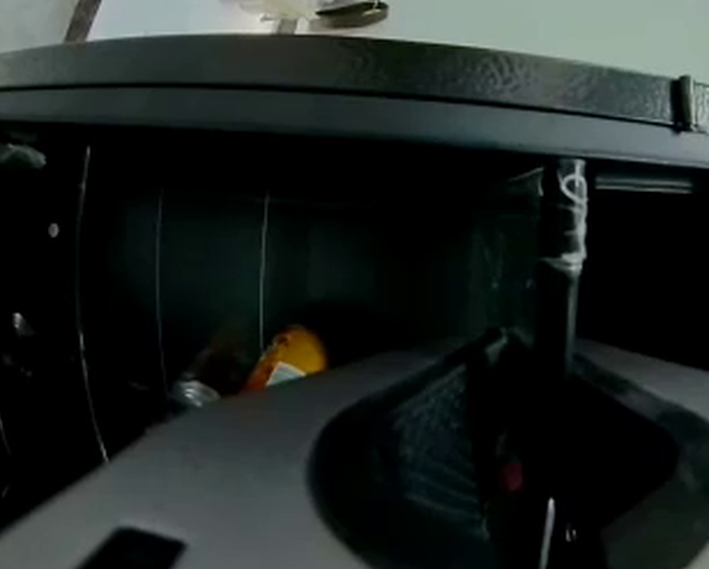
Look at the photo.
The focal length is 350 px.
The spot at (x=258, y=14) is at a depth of 0.632 metres.
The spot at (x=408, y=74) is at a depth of 0.095 metres.
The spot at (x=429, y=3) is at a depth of 0.591 metres.
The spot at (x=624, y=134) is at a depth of 0.082 metres.
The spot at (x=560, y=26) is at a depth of 0.527 metres.
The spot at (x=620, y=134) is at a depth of 0.082 metres.
